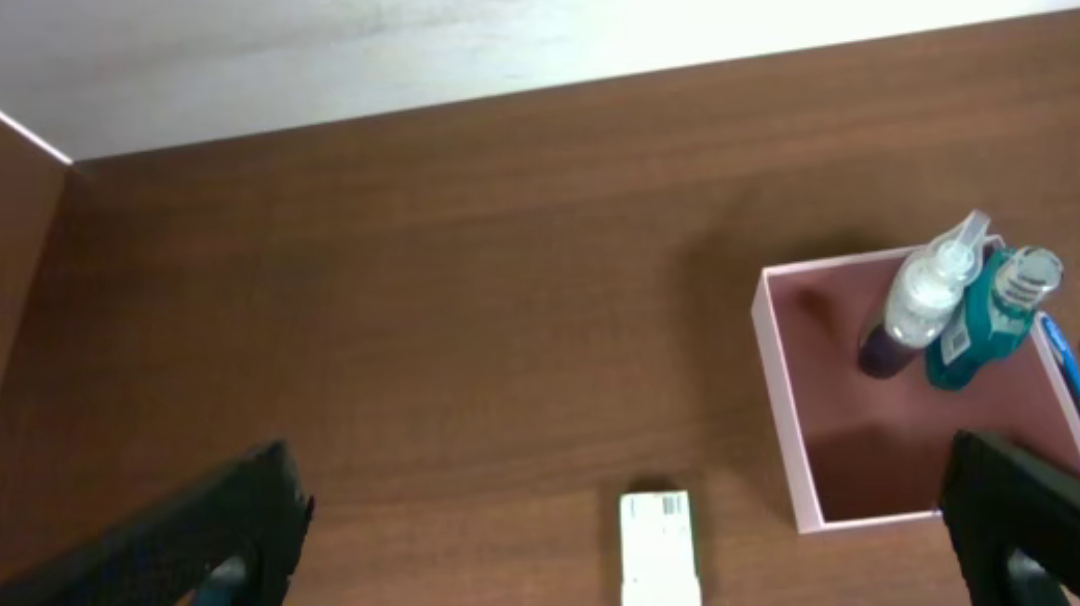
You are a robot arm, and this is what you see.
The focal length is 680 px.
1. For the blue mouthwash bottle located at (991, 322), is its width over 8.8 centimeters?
No.
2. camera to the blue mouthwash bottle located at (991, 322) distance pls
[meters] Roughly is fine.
0.46 meters.
